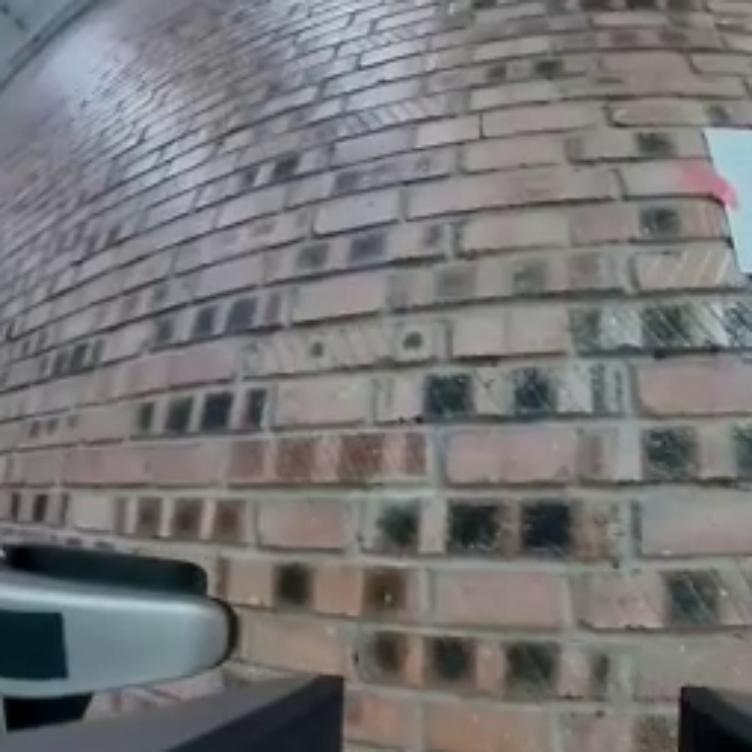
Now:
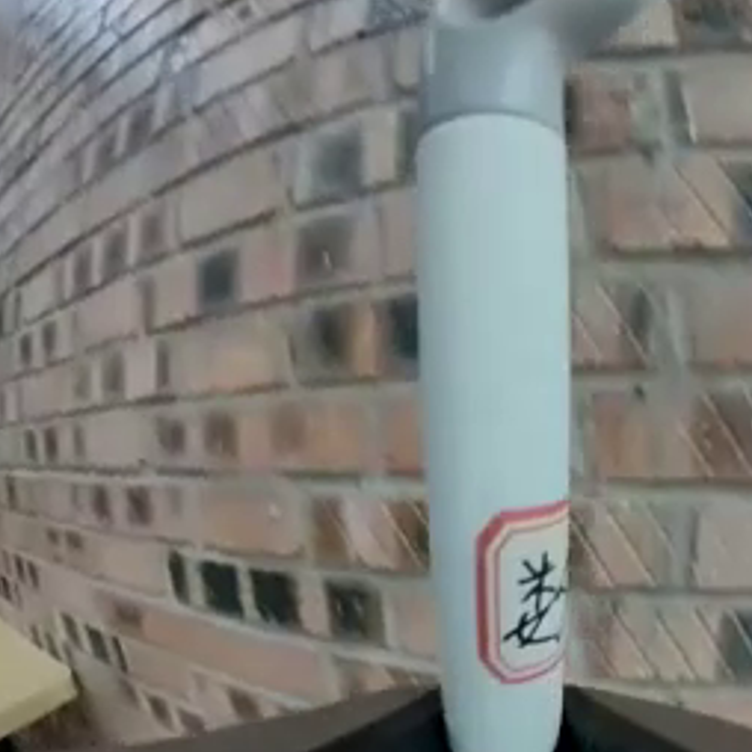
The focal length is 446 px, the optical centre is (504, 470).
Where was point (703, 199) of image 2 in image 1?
[647, 599]
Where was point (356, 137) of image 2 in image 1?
[415, 507]
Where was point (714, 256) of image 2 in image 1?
[652, 633]
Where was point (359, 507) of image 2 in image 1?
out of view
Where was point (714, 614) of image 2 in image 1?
out of view
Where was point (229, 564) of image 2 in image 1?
out of view
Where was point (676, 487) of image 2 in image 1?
out of view
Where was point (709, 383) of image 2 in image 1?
[645, 709]
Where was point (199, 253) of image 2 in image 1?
[277, 553]
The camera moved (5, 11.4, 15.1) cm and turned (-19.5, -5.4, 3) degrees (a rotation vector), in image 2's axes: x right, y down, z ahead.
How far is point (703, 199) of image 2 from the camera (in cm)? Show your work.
Match in image 1: (647, 599)
Lens distortion: too large to triangulate
Depth by eye ≈ 19.9 cm
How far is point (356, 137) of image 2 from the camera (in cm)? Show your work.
Match in image 1: (415, 507)
Lens distortion: too large to triangulate
Depth by eye ≈ 24.0 cm
